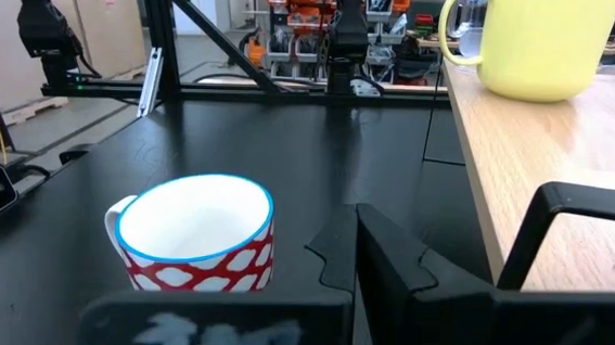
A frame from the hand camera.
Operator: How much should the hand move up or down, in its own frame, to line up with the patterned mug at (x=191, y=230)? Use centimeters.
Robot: 6.6 centimeters down
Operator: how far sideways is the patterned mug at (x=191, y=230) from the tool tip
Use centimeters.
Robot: 9.3 centimeters left
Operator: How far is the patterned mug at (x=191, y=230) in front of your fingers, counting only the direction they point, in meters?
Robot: approximately 0.096 meters
